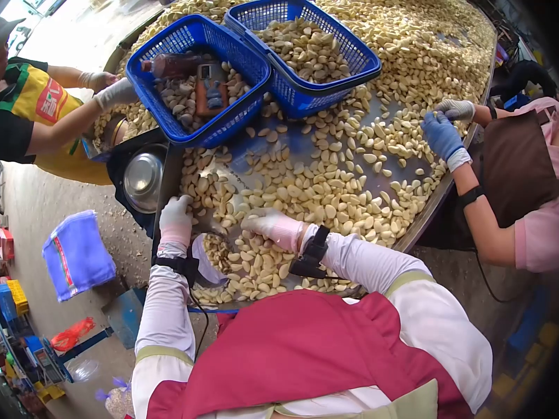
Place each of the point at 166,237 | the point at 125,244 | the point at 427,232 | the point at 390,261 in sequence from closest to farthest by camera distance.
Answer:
the point at 390,261, the point at 166,237, the point at 427,232, the point at 125,244

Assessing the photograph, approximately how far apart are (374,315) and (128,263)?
5.438ft

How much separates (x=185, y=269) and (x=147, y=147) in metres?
0.398

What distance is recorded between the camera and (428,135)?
385 mm

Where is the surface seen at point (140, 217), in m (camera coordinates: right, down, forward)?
(-0.395, 0.023, 0.520)

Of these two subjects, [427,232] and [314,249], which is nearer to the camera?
[314,249]

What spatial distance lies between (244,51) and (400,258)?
0.481m

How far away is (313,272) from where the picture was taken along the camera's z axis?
400mm

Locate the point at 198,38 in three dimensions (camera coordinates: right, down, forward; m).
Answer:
(-0.199, -0.455, 0.400)

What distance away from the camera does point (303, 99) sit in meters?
0.380

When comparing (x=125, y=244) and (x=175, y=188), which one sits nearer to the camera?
(x=175, y=188)

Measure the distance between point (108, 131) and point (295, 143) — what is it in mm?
688

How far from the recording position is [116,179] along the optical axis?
516 millimetres

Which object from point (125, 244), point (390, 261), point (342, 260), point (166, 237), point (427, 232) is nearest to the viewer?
point (390, 261)

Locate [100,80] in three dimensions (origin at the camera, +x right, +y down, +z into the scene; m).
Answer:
(-0.591, -0.446, 0.427)

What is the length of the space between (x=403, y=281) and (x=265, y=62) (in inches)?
17.58

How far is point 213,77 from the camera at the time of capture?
1.431 ft

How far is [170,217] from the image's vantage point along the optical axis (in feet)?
1.411

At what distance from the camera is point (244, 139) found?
0.495 meters

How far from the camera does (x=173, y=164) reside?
45.6 centimetres

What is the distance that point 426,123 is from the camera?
38.0 cm

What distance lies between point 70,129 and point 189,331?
0.702m

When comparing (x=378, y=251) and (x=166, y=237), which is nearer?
(x=378, y=251)
